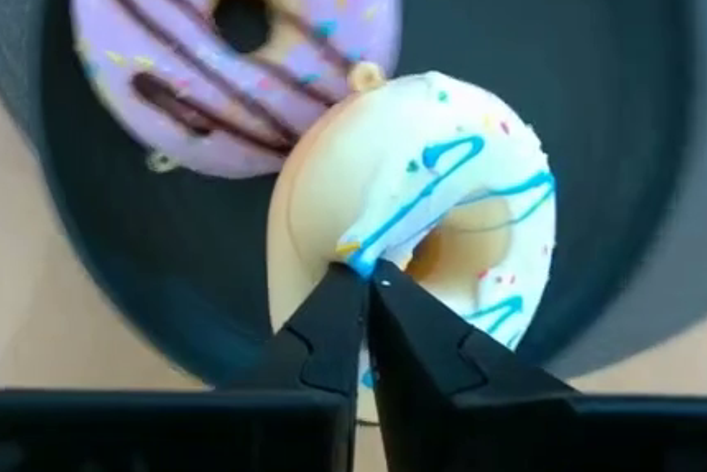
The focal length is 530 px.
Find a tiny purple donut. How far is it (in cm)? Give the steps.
Pixel: (217, 106)
Edges: (76, 35), (398, 35)
Size in pixels = 398 - 76 = 322 px
Physical size ≈ 8.9 cm
Distance = focal length · physical size / size in pixels = 530 · 8.9 / 322 = 14.6 cm
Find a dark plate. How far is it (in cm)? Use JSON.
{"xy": [546, 17], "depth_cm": 18.5}
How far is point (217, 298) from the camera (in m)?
0.177
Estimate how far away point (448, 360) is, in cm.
6.5
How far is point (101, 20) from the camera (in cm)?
14.3
